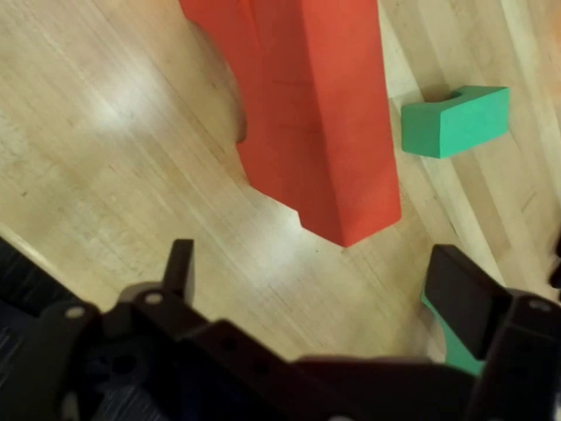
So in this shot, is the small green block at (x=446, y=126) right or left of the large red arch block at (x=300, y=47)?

Right.

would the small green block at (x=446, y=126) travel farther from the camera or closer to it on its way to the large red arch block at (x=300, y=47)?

Closer.

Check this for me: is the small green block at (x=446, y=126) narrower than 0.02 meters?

No.

